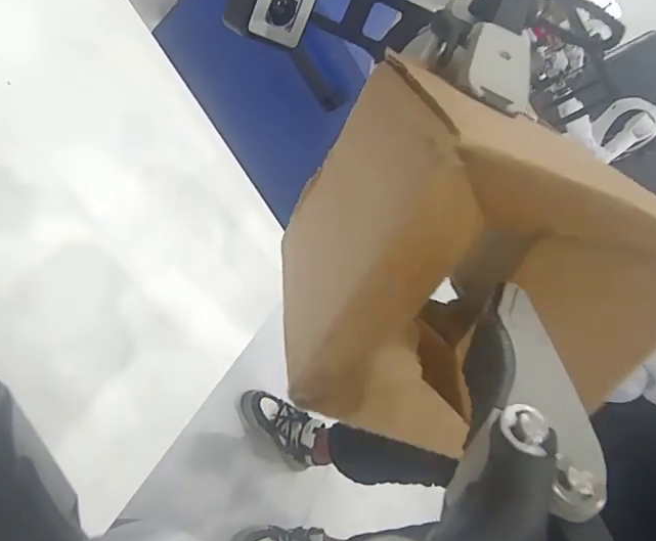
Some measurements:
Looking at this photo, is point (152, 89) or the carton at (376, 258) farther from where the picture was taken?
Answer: point (152, 89)
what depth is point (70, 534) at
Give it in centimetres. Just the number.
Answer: 6.3
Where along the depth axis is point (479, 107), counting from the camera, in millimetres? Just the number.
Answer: 146
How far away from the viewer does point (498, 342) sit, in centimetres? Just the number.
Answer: 11.1
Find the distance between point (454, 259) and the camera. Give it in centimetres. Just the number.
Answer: 11.6
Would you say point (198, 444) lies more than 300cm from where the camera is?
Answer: no
